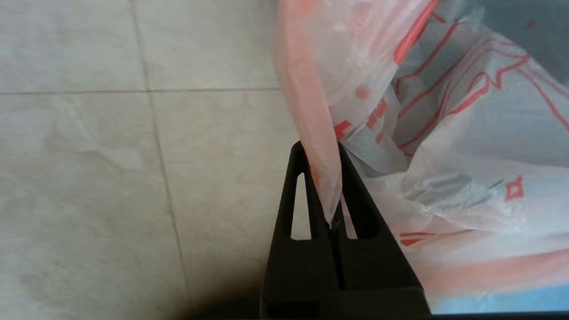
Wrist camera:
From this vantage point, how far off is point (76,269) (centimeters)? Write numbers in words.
Forty-eight centimetres
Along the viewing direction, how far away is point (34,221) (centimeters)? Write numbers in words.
Forty-three centimetres
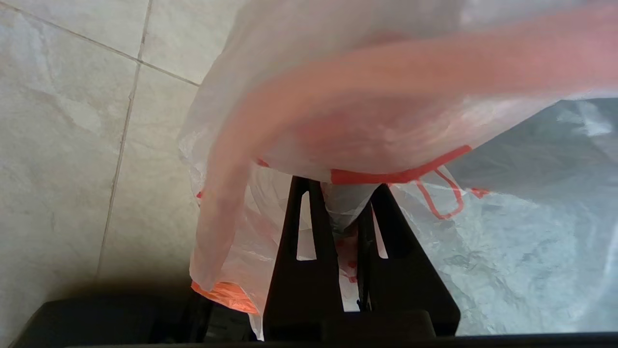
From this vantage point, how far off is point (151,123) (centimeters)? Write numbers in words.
Thirty-eight centimetres
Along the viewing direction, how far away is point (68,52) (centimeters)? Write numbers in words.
Thirty-three centimetres
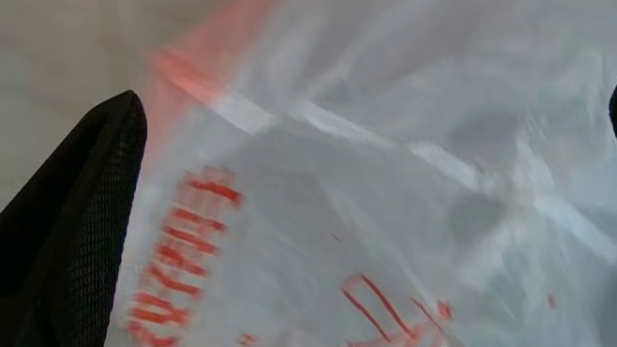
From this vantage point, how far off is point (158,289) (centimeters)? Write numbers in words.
Thirty-one centimetres
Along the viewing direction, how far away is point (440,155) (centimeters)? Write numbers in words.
Twenty-eight centimetres
